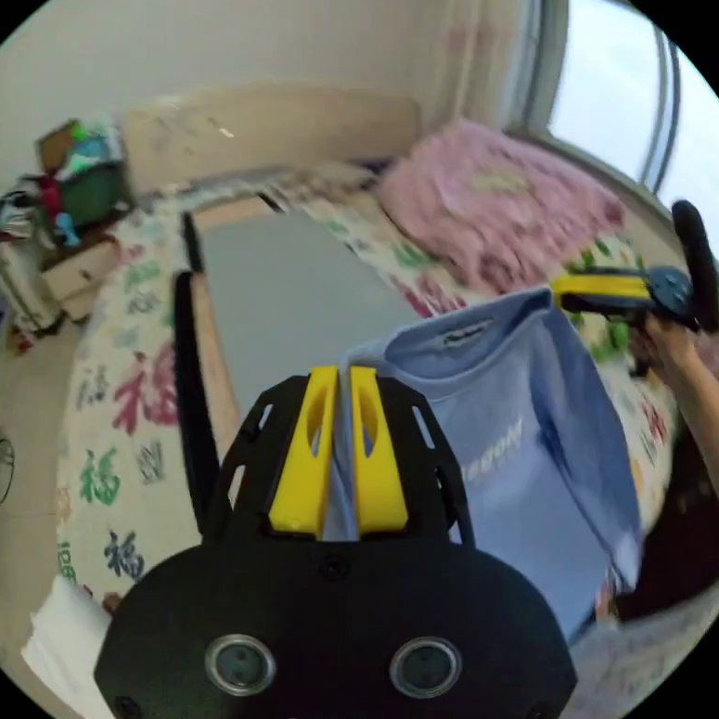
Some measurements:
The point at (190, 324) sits 56.6 cm from the camera.
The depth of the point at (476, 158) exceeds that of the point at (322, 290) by 20.9 cm.
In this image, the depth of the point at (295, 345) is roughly 56.9 cm.
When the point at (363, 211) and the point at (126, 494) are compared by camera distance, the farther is the point at (363, 211).
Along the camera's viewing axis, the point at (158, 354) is 49.5 cm out.
